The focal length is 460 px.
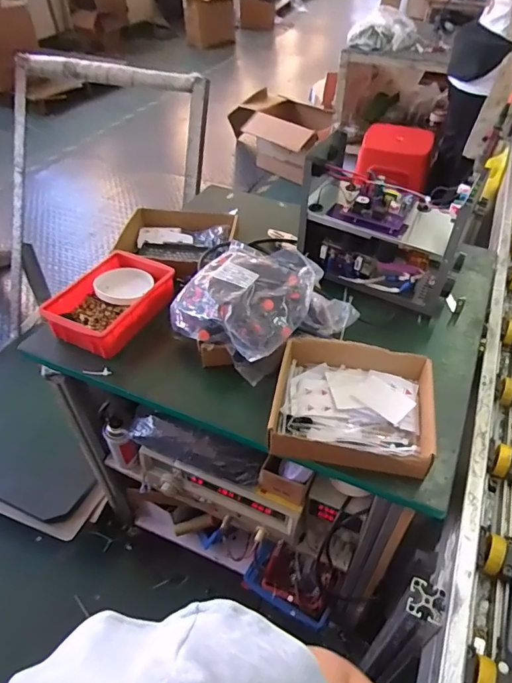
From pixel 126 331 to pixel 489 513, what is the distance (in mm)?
612

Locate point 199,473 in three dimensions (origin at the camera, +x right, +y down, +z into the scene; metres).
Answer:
(-0.107, 0.251, 0.867)

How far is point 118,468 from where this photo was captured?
104.1 cm

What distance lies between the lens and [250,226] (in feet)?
4.048

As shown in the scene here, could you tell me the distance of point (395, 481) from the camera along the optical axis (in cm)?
59.3

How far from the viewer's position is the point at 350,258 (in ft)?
2.780

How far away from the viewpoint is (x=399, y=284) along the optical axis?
0.840 meters

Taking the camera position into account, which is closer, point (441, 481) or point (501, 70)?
point (441, 481)

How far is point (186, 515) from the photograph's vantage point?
1182 mm

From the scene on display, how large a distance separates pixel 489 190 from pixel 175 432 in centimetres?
126.7

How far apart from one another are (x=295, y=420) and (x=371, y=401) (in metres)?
0.117

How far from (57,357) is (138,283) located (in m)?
0.191

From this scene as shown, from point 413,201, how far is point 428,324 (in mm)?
220

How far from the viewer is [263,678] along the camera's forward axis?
178 millimetres

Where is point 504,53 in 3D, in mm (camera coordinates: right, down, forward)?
(830, -958, 1552)

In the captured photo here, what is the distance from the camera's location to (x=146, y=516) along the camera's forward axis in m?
1.230

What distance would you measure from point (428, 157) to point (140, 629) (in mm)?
2281

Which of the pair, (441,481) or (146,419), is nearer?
(441,481)

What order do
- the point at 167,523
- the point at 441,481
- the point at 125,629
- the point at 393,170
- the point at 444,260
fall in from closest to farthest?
the point at 125,629
the point at 441,481
the point at 444,260
the point at 167,523
the point at 393,170

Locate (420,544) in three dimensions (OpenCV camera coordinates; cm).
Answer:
(24.5, 30.1, 65.6)

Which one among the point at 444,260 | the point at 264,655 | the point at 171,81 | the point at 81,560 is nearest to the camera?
the point at 264,655

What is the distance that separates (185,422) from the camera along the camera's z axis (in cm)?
86.6

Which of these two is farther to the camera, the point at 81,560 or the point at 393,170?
the point at 393,170
